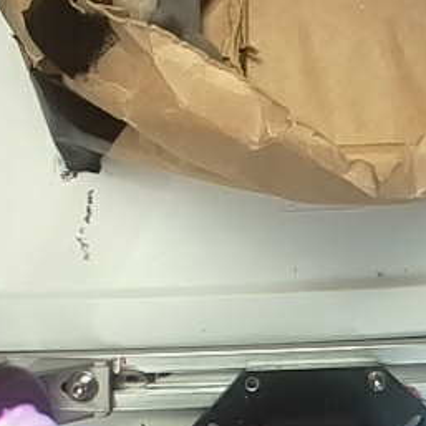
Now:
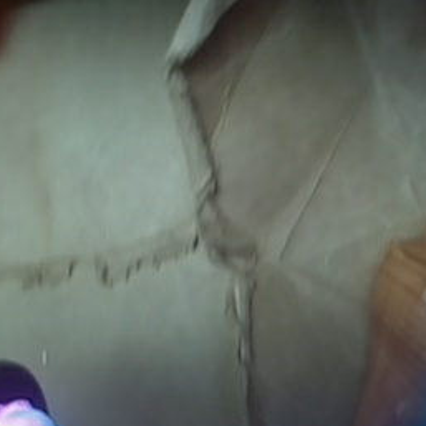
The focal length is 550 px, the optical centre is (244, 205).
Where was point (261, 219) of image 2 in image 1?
out of view
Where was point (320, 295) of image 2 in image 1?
out of view
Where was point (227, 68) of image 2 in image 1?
out of view
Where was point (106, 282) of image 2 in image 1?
out of view
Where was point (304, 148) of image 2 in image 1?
out of view
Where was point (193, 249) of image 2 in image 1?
out of view
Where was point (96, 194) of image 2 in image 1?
out of view
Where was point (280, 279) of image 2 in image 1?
out of view
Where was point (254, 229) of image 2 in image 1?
out of view
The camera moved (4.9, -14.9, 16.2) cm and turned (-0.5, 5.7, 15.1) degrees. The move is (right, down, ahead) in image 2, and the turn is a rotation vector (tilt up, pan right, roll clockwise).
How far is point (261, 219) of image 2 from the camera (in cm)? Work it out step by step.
Same point in image 1: out of view, so can't triangulate
Depth by eye ~ 13.0 cm
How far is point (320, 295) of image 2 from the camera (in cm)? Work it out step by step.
Same point in image 1: out of view, so can't triangulate
Depth by eye ~ 12.9 cm
